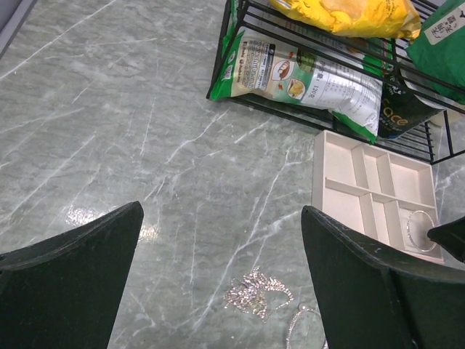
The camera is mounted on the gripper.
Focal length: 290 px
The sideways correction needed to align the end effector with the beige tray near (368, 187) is 22 centimeters right.
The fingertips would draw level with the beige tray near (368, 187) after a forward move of 19 centimeters.
